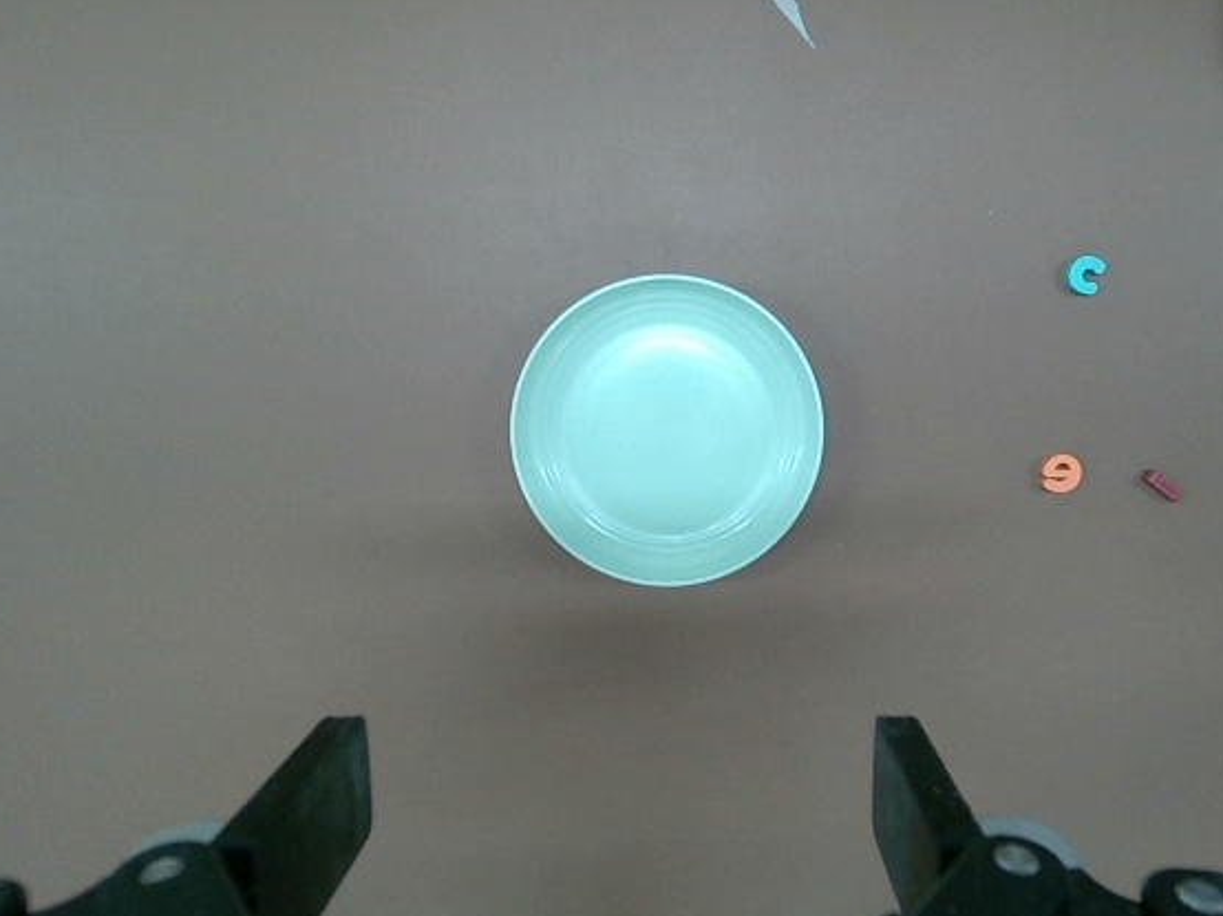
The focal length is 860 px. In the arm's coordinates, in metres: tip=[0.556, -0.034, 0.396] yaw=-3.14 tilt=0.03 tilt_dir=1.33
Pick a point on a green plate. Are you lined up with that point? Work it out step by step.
Green plate: pixel (667, 429)
Going straight down, the gripper lands at: (667, 436)
Error right in the picture ≈ 0.001 m
Error up in the picture ≈ 0.004 m
Picture right, in the arm's axes = (cos(yaw), sin(yaw)) = (cos(-3.14), sin(-3.14)) = (-1.000, -0.002)
Picture up, in the arm's axes = (-sin(yaw), cos(yaw)) = (0.002, -1.000)
Move = error right × picture right + error up × picture up = 0.001 × (-1.000, -0.002) + 0.004 × (0.002, -1.000) = (-0.001, -0.004) m
Target = tip + move = (0.556, -0.034) + (-0.001, -0.004) = (0.555, -0.038) m
Distance to move = √((-0.001)² + (-0.004)²) = 0.004 m
Lined up (within 0.02 m)? 0.004 < 0.02, so yes
